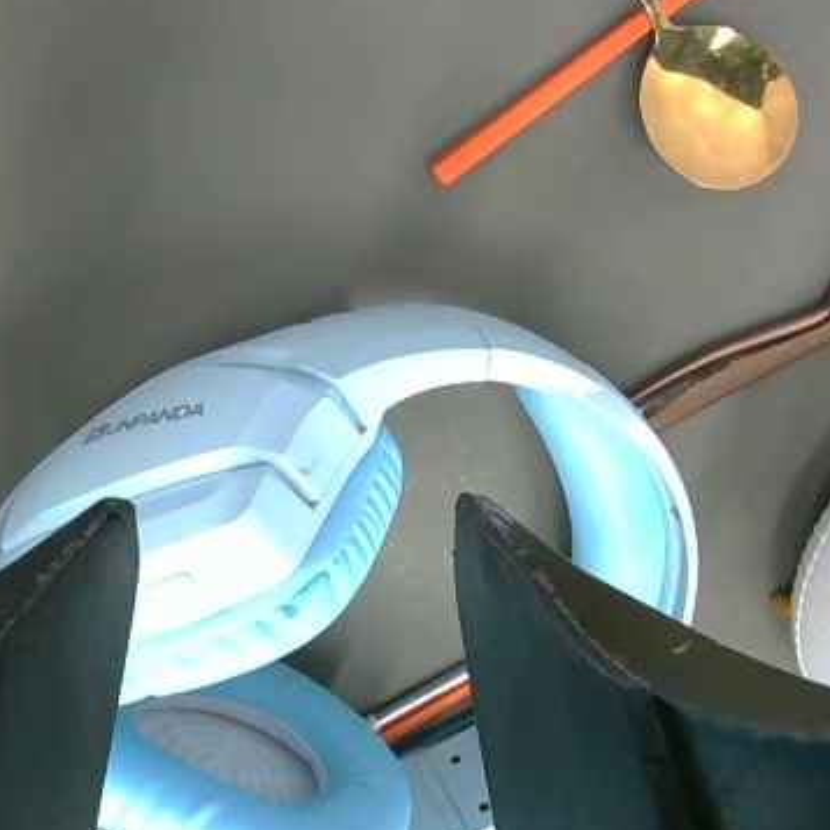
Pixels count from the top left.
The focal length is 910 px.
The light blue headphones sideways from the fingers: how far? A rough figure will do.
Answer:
left 9 mm
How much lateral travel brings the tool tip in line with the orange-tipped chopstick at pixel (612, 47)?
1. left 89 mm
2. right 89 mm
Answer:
2. right 89 mm
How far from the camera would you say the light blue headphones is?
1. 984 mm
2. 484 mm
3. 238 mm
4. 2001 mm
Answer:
3. 238 mm
